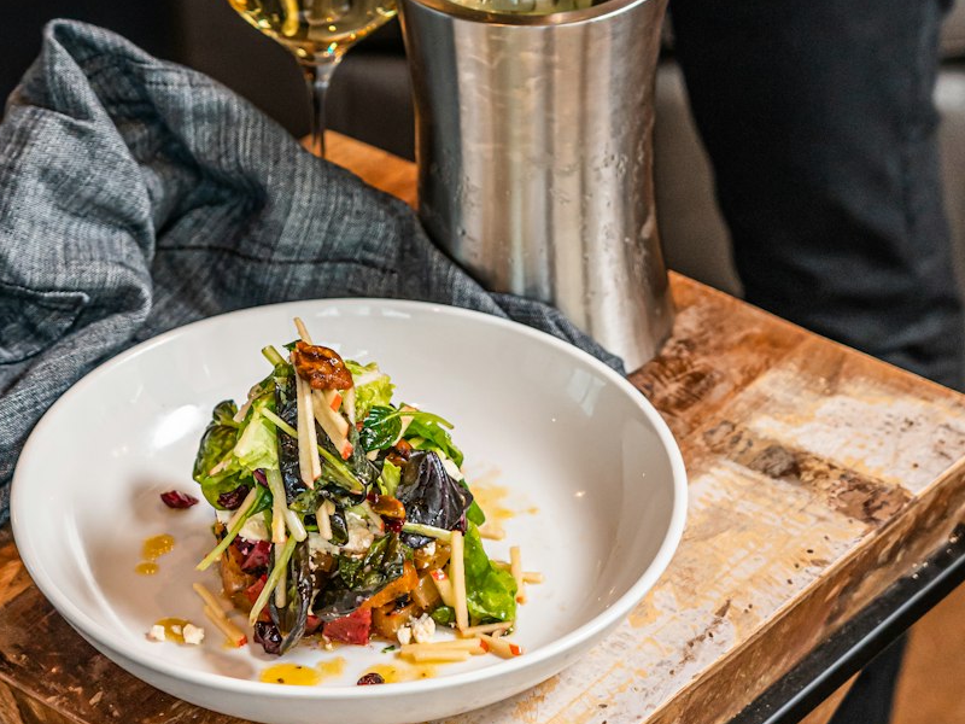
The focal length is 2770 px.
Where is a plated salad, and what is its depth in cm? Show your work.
Position in the image: (350, 515)
Opposite edges: (220, 403), (515, 653)
Span in the image = √((515 - 220)² + (653 - 403)²) = 387 px
Physical span ≈ 13.9 cm
Depth = focal length · physical span / span in the image = 2770 · 13.9 / 387 = 99.5 cm
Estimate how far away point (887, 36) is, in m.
1.46
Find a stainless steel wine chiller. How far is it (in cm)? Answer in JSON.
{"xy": [548, 135], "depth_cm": 113.3}
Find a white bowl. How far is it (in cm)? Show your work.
Position in the image: (434, 360)
Opposite edges: (11, 512), (684, 485)
Span in the image = √((684 - 11)² + (512 - 485)²) = 674 px
Physical span ≈ 25.6 cm
Depth = focal length · physical span / span in the image = 2770 · 25.6 / 674 = 105.2 cm
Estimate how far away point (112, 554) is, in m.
1.04
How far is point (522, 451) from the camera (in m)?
1.08
